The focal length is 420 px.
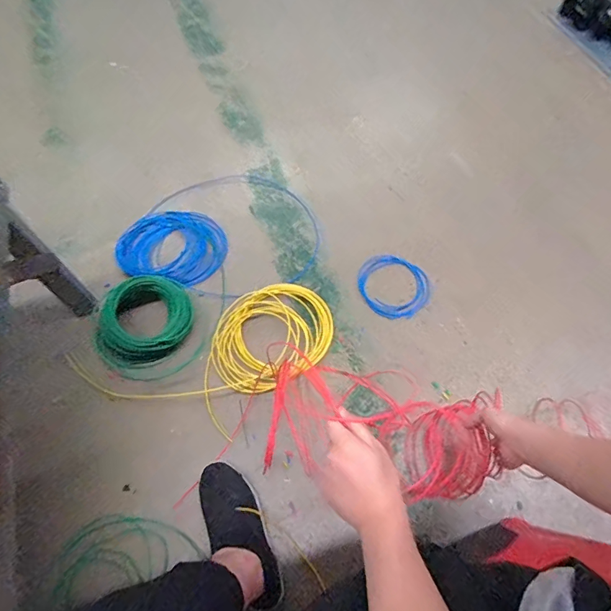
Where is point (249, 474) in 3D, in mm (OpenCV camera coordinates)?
(-112, 340, 845)

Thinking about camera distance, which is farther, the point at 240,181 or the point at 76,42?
the point at 76,42

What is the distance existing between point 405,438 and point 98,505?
633mm

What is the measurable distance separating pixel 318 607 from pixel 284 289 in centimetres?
65.1

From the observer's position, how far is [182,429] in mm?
928

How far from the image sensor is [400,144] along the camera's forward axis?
1333 mm

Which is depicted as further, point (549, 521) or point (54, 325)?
point (54, 325)

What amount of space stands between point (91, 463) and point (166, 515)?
19.2cm

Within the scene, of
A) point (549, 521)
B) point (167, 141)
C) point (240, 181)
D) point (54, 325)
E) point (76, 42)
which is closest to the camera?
point (549, 521)

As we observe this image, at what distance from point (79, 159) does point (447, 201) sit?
50.45 inches

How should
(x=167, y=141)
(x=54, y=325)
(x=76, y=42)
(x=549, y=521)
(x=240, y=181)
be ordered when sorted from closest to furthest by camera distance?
(x=549, y=521), (x=54, y=325), (x=240, y=181), (x=167, y=141), (x=76, y=42)

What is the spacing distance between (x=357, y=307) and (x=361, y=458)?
59.1cm

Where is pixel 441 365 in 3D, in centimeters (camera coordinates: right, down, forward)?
(31.3, 13.8, 96.9)

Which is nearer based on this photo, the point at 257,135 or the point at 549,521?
the point at 549,521

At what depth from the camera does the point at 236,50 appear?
159.5cm

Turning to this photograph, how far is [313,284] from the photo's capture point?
43.19 inches

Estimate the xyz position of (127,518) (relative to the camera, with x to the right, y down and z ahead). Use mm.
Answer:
(-350, 419, 828)

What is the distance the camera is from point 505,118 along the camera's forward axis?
1676mm

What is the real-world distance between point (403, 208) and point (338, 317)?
48.3cm

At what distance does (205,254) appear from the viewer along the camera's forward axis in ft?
3.728

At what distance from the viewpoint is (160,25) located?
1658mm

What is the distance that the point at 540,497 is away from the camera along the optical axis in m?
0.819

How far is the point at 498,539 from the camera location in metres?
0.704
